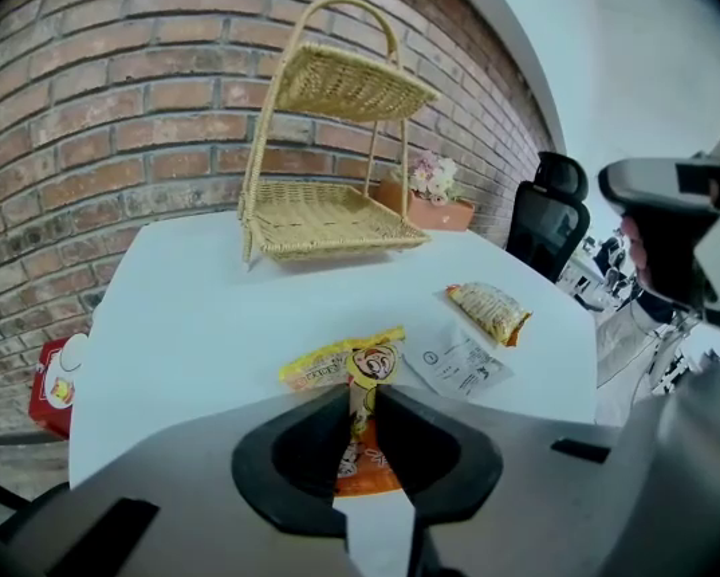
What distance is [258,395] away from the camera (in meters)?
0.12

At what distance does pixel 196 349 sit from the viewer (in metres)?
0.13

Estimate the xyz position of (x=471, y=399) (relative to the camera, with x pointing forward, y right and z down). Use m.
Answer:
(0.136, 0.087, 0.087)

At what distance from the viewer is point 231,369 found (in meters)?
0.13

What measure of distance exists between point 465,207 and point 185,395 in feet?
2.09

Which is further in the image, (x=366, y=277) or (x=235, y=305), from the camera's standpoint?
(x=366, y=277)

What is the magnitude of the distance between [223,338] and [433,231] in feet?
1.57

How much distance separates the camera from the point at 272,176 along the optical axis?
0.36m

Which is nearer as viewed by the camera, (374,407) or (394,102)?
(374,407)

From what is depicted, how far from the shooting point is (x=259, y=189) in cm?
32.1

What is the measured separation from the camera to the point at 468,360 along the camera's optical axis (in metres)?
0.16

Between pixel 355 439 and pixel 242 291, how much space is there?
6.74 inches

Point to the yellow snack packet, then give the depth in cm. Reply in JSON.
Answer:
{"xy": [351, 368], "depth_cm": 11.0}

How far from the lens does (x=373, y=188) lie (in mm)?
505

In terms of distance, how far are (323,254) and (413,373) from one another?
0.473ft

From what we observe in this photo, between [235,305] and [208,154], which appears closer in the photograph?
[235,305]

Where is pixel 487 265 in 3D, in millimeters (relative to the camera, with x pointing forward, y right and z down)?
(382, 266, -49)

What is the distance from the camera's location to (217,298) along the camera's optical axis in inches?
6.90
